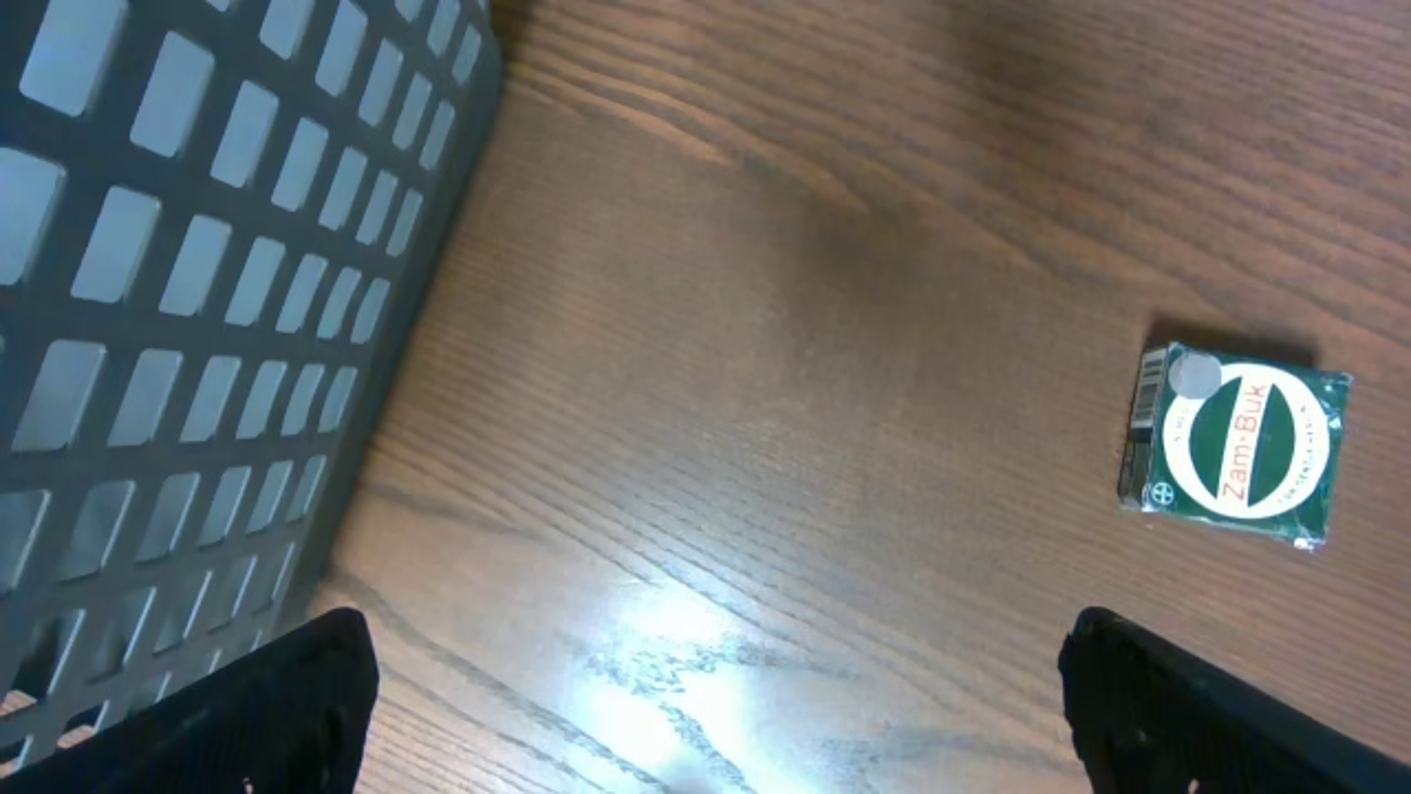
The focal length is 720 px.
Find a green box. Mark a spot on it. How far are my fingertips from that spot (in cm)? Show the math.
Where the fingertips would meet: pixel (703, 653), depth ≈ 9.5 cm
Green box: pixel (1237, 417), depth ≈ 25.7 cm
Ahead = object depth - fingertip depth = 25.7 - 9.5 = 16.2 cm
Right of the fingertips ≈ 19.2 cm
Down from the fingertips ≈ -2.7 cm
Straight-line distance = √(ahead² + right² + down²) = √(16.2² + 19.2² + (-2.7)²) = 25.3 cm
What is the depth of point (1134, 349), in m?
0.287
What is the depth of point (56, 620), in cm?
17.6
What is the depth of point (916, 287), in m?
0.299
